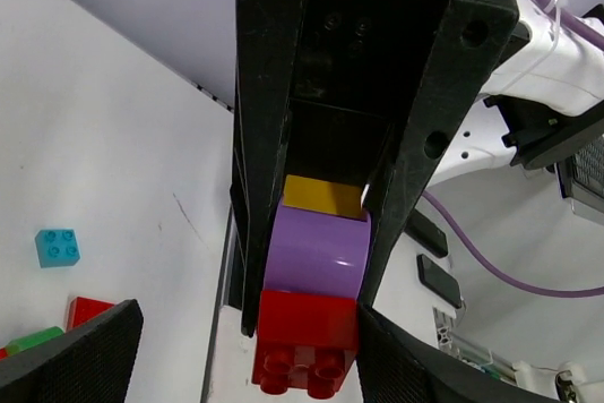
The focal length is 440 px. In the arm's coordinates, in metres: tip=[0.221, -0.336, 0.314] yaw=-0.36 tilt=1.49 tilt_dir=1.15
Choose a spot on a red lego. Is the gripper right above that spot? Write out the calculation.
Red lego: at (307, 342)
Spot straight below the gripper: (244, 310)
Gap right in the image ≈ 0.012 m
Gap up in the image ≈ -0.015 m
Image right, in the arm's axes = (cos(yaw), sin(yaw)) = (cos(-0.36), sin(-0.36)) = (0.936, -0.352)
Image up, in the arm's axes = (-sin(yaw), cos(yaw)) = (0.352, 0.936)
Move = gap right × image right + gap up × image up = 0.012 × (0.936, -0.352) + (-0.015) × (0.352, 0.936) = (0.006, -0.018) m
Goal = tip + move = (0.221, -0.336) + (0.006, -0.018) = (0.227, -0.354) m
Length of the move = √(0.006² + (-0.018)²) = 0.019 m
Lined up (within 0.02 m)? 0.019 < 0.02, so yes
